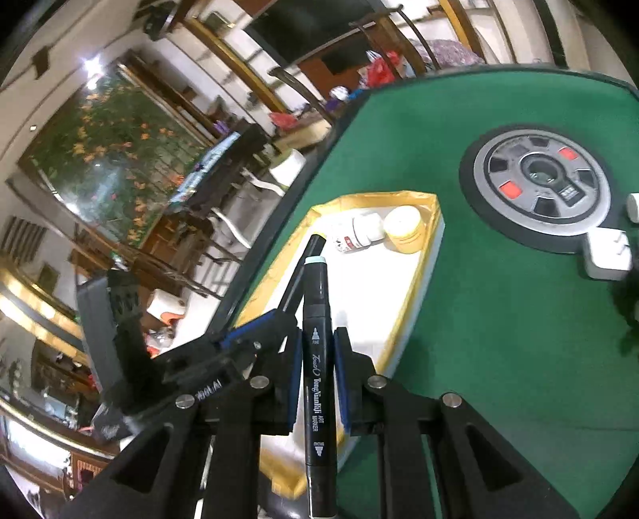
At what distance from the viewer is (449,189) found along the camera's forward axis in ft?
0.820

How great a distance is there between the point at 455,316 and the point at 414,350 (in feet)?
0.149

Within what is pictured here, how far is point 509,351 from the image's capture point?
138mm

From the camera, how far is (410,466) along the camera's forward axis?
0.041 meters

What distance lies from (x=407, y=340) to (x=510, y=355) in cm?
9.2

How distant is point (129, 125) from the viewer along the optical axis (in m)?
1.899

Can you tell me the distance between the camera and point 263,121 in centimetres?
261.6

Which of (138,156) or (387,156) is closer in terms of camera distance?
(387,156)

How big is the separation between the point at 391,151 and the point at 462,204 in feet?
0.586

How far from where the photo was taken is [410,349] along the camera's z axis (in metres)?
0.190

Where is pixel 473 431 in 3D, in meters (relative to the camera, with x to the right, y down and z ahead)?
(0.045, 0.047, 0.049)

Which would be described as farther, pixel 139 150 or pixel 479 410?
pixel 139 150

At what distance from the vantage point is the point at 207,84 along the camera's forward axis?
2247mm

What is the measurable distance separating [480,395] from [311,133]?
2.466 m

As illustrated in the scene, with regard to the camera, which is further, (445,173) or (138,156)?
(138,156)

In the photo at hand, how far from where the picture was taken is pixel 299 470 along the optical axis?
0.165 m

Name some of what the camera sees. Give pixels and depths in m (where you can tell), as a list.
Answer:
- pale cap (315, 260): 0.137 m
- green felt table (499, 320): 0.155 m
- white adapter (607, 256)

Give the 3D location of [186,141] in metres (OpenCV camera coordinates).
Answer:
(-1.683, -1.635, 2.505)
